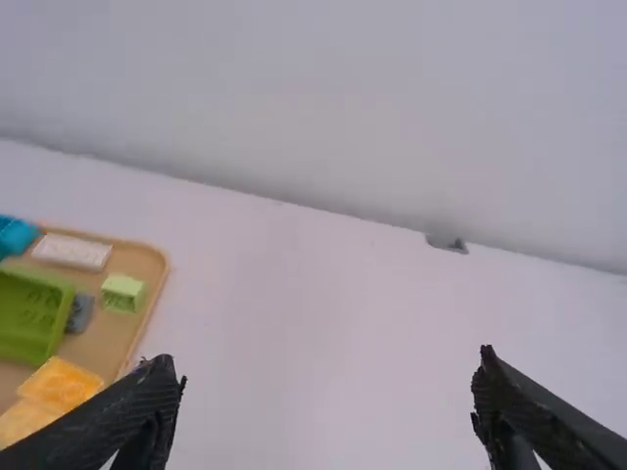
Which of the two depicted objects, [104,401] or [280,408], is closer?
[104,401]

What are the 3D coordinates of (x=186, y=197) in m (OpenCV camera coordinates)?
(-0.181, -0.055, 0.510)

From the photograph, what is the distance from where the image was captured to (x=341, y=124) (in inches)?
20.10

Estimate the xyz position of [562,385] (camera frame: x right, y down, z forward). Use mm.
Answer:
(274, 167, 431)

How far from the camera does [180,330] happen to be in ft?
1.19

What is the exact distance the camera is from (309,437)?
0.32 meters

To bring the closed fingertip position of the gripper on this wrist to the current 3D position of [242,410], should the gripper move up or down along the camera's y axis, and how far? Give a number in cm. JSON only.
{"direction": "down", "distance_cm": 11.1}

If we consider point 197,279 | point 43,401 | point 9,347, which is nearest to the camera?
point 43,401

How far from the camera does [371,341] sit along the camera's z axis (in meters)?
0.41

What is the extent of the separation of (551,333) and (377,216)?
0.934ft

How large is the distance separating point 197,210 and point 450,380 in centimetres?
36.3

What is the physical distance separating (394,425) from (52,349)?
0.29m

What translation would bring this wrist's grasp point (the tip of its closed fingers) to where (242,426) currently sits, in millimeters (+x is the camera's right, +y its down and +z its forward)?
(-66, 121, 219)

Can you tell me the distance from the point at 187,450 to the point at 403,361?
0.22 m

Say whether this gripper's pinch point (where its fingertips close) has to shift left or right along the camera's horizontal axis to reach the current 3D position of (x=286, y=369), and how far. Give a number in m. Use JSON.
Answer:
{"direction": "left", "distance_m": 0.034}

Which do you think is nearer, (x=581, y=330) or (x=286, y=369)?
(x=286, y=369)

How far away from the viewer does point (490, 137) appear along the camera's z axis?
51.8 centimetres

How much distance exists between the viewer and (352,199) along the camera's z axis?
0.58 meters

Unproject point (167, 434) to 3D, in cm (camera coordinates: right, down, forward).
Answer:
(-3.6, 4.6, 8.9)

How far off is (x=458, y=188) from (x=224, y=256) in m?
0.35

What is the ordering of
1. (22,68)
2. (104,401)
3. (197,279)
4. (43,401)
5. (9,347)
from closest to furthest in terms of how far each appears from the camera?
(104,401) → (43,401) → (9,347) → (197,279) → (22,68)

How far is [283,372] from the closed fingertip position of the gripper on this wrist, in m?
0.28

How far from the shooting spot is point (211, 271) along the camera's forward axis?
426 millimetres

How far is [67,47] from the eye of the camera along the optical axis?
1.497ft

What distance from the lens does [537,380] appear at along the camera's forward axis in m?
0.43

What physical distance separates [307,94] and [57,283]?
0.35 m

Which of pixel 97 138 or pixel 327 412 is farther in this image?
pixel 97 138
